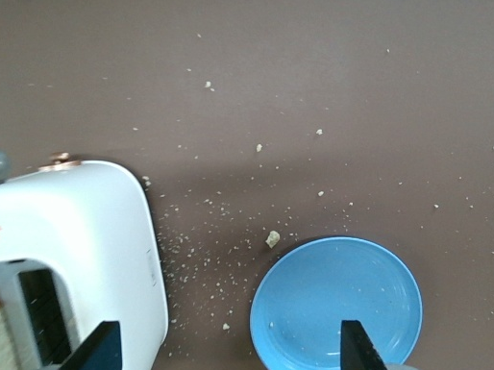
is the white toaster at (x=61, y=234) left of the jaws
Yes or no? yes
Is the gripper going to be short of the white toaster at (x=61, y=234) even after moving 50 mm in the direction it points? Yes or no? yes
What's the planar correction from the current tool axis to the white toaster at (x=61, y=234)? You'd move 0.125 m left and 0.022 m up.
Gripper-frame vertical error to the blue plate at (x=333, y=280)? The gripper should go 0.069 m down.
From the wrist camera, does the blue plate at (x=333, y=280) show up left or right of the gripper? Hmm, right.
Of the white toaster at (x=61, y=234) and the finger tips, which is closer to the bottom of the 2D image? The finger tips are closer to the bottom edge than the white toaster at (x=61, y=234).
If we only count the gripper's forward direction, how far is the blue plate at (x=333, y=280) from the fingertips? Approx. 0.264 m.
